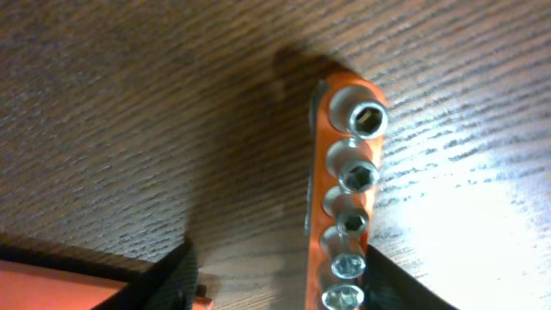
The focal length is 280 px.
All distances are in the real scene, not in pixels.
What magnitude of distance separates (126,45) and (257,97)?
36 millimetres

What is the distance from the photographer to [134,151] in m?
0.081

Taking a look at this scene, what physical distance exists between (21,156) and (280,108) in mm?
78

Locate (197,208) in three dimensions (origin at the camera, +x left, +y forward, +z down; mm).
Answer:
(24, 89, 17)

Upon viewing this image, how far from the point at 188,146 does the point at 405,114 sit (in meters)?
0.062

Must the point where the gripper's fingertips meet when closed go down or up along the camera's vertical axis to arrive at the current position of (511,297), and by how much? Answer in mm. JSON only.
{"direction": "down", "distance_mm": 19}

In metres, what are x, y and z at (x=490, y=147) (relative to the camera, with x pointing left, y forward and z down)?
(-0.063, 0.081, -0.002)

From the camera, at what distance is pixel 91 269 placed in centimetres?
9.9

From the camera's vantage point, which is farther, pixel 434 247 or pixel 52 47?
pixel 434 247

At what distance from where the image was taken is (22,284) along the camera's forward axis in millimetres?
92

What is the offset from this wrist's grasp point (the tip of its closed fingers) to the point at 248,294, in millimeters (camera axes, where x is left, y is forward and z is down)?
(9, 9, 18)

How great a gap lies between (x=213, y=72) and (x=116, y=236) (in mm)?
65

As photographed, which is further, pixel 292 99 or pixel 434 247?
pixel 434 247

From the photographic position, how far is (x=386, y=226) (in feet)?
0.301

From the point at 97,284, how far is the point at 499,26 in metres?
0.141

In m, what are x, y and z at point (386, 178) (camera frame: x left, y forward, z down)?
(-0.034, 0.085, 0.007)

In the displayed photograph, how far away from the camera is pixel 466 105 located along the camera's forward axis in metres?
0.076

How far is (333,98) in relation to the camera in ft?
0.210

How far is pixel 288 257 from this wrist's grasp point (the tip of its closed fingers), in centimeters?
0.6

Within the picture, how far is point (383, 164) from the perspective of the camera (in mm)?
83

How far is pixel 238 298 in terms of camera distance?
105 mm

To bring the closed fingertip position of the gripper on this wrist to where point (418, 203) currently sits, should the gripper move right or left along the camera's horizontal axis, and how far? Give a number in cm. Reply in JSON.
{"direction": "right", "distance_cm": 4.6}

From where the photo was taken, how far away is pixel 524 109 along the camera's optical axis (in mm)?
77

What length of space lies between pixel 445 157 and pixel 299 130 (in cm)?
4.4
